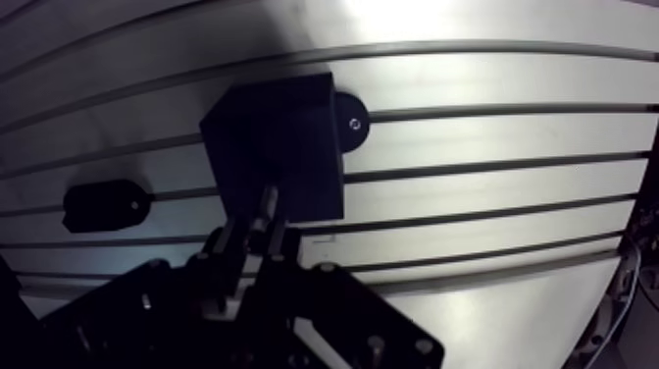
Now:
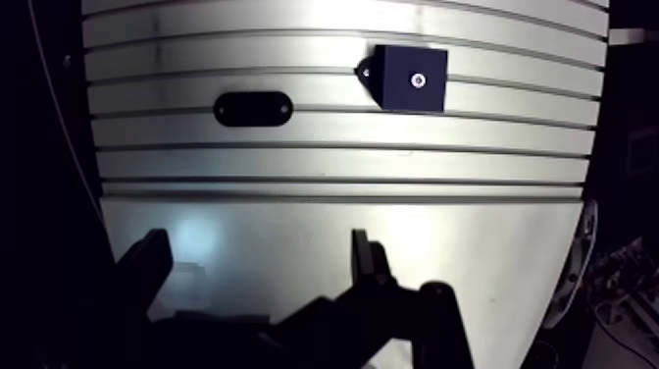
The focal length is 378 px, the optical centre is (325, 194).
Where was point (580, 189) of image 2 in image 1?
[618, 239]
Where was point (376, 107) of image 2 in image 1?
hidden
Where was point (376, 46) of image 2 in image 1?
[230, 93]
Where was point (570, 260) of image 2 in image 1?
[595, 320]
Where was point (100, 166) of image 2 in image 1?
[8, 261]
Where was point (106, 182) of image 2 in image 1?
[20, 274]
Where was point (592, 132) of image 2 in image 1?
[644, 161]
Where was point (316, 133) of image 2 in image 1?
[189, 225]
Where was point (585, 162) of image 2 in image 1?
[630, 203]
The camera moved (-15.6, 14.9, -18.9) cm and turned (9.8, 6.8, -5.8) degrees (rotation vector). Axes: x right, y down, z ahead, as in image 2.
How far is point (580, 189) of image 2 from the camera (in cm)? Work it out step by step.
In image 1: (618, 239)
Lens distortion: too large to triangulate
Depth ~ 54.1 cm
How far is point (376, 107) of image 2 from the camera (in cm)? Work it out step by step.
In image 1: hidden, so can't triangulate
Depth ~ 48.7 cm
